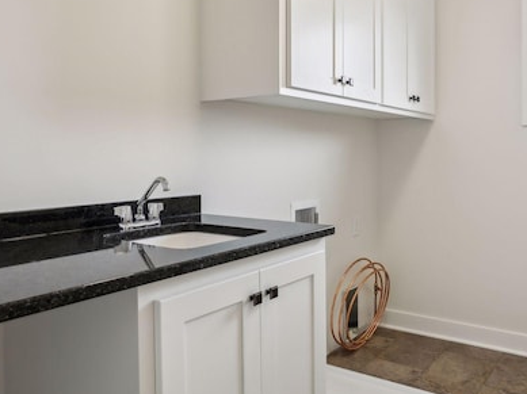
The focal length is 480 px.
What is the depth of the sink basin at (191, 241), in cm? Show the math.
Opposite edges: (136, 243), (232, 235)
Actual size ≈ 35.2 cm
Size in the image = √((232 − 136)² + (243 − 235)²) = 96 px
Distance from the camera = focal length × actual size / size in the image = 480 × 35.2 / 96 = 176.0 cm
